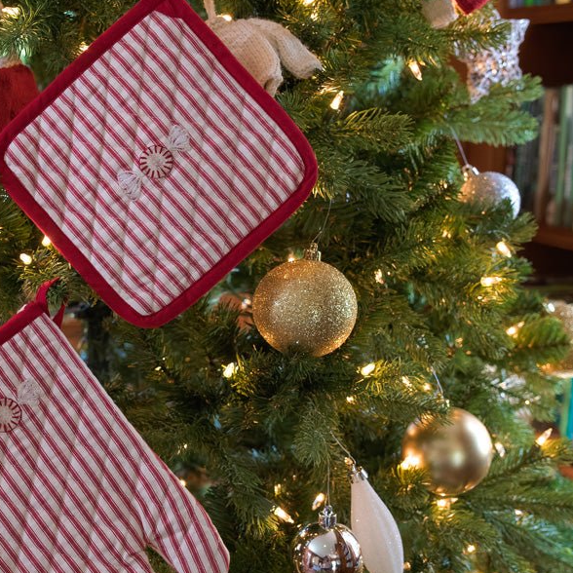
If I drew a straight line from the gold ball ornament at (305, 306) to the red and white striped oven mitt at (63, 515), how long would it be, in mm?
250
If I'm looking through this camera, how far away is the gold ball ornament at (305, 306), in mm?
1110
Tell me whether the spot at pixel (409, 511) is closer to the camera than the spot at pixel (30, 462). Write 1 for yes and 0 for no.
0
